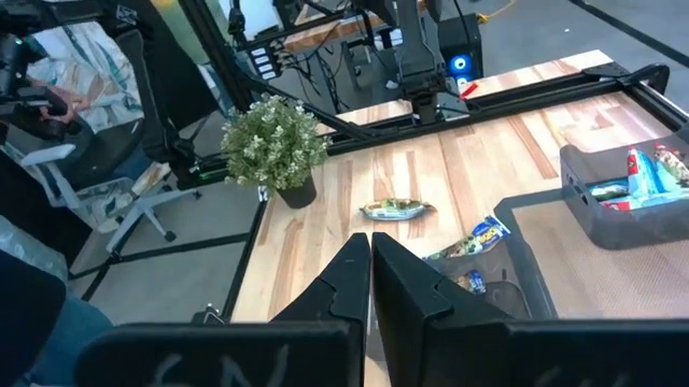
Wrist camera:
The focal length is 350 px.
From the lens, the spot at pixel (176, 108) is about 325.3cm away.
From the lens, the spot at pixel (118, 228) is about 231.6cm away.
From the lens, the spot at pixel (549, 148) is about 60.7cm away.
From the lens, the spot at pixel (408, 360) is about 7.1cm away.
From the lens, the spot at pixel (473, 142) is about 68.6cm away.
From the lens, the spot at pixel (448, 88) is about 71.1cm away.
